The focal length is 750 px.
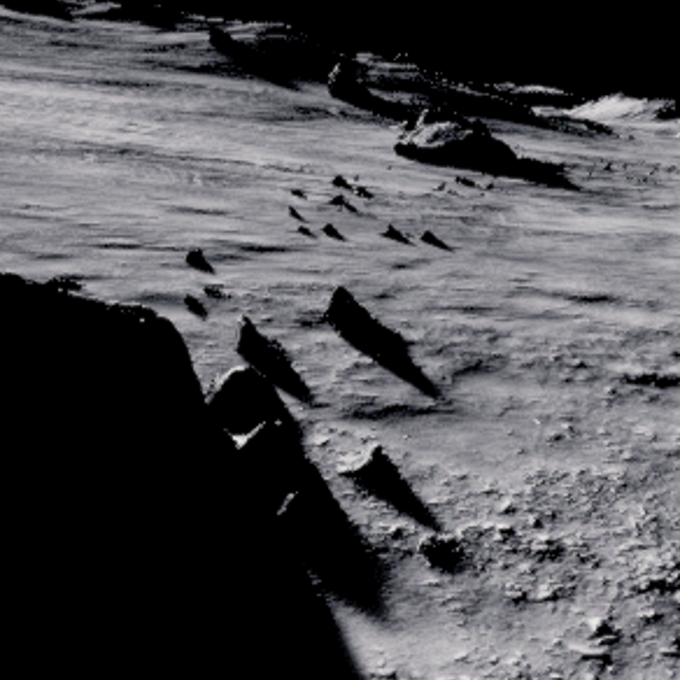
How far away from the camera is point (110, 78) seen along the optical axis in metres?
60.0

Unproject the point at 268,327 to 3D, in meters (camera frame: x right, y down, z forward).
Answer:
(-0.78, -0.17, 8.90)

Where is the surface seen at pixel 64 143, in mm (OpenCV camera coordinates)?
(-7859, -5791, 22706)

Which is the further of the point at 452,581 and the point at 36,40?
the point at 36,40

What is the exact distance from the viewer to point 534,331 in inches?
384

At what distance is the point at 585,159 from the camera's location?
45.1 metres

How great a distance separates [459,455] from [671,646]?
2.41 meters

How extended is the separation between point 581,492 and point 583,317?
5427 millimetres

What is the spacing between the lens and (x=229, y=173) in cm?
2108

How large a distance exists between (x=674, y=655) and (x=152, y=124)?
32.2 m

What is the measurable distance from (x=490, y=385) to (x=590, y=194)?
24.2m

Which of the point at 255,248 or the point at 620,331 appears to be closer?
the point at 620,331

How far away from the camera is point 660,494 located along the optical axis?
582 centimetres

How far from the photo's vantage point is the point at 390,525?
5127 millimetres

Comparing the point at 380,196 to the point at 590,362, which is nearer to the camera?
the point at 590,362

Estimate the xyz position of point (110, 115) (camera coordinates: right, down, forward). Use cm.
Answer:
(-989, -999, 3400)

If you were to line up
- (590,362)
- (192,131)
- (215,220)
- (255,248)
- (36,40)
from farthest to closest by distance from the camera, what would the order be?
1. (36,40)
2. (192,131)
3. (215,220)
4. (255,248)
5. (590,362)

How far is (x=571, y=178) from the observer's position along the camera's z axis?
34057mm

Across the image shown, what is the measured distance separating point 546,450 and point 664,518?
3.99 ft

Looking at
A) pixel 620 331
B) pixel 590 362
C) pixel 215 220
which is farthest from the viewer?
pixel 215 220

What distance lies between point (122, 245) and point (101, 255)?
708mm

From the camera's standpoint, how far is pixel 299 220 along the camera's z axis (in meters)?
15.5

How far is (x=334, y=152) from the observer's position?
1312 inches
